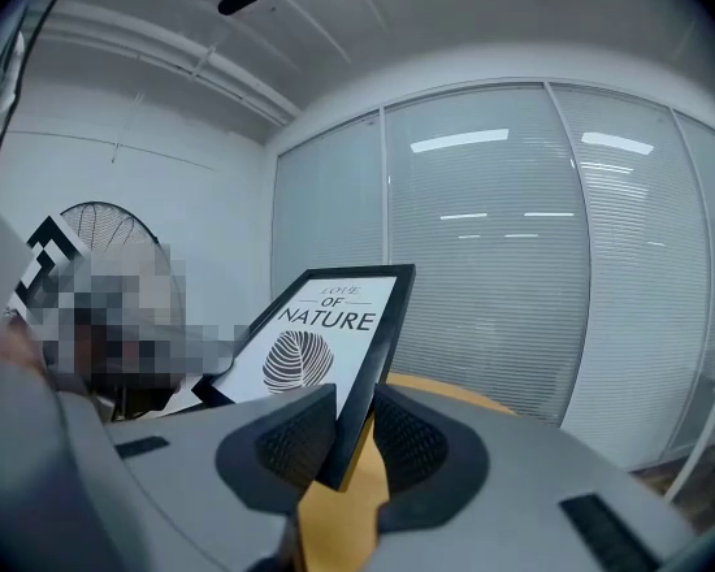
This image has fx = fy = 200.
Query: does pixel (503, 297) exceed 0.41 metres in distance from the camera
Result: yes
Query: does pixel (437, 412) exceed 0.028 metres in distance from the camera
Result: yes
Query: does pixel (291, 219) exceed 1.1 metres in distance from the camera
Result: yes
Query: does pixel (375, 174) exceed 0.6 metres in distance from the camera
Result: yes
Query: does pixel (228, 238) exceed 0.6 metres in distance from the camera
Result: yes
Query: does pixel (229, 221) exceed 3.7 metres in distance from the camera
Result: no
